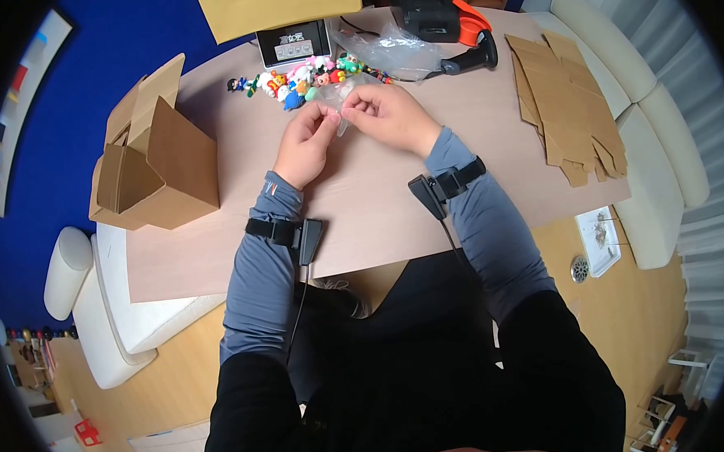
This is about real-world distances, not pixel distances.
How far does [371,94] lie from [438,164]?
0.129 meters

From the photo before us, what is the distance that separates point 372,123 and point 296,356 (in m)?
0.498

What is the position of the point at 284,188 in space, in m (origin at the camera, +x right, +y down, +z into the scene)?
(-0.105, -0.051, 0.330)

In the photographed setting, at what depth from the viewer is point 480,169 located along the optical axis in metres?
0.302

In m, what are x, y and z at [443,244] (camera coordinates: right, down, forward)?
(0.129, 0.029, 0.387)

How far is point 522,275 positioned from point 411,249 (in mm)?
176

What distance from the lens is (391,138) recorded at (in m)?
0.313

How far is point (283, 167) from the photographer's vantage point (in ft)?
1.073

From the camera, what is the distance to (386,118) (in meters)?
0.304

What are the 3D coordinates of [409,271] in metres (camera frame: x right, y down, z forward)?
(0.119, 0.113, 0.610)

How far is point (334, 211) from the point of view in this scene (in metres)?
0.404

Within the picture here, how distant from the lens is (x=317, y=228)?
0.363m

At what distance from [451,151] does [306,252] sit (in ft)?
0.812

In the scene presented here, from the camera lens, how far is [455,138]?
31.3cm

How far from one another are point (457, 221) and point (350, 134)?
228 mm

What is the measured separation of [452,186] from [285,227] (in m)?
0.234

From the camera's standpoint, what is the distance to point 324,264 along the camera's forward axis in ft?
1.287

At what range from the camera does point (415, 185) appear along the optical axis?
1.170 ft
